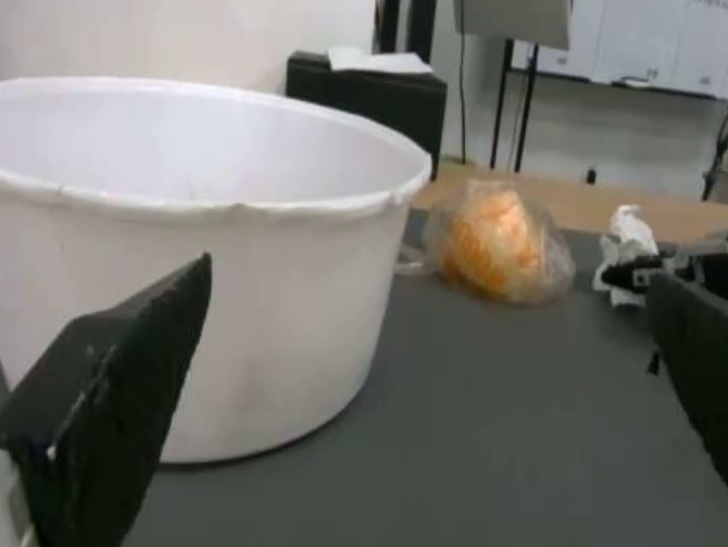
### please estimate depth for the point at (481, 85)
111.1in

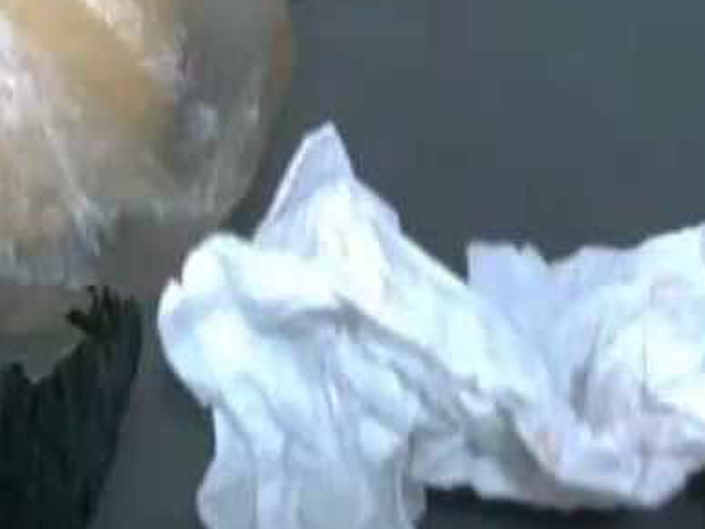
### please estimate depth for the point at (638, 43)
7.4in

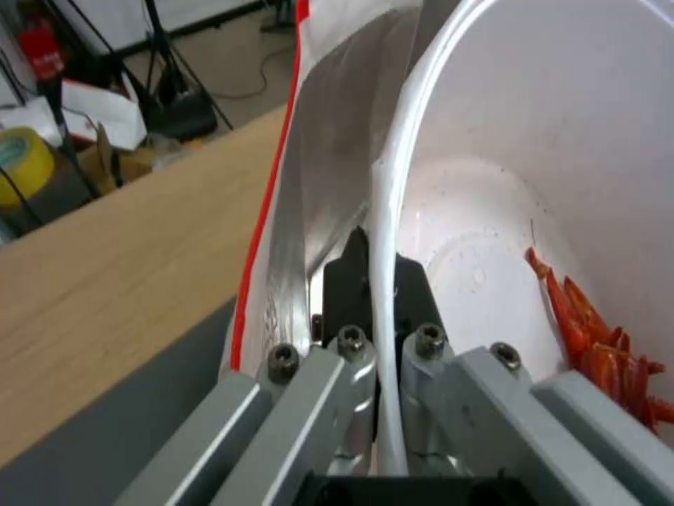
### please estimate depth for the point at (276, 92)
82.2in

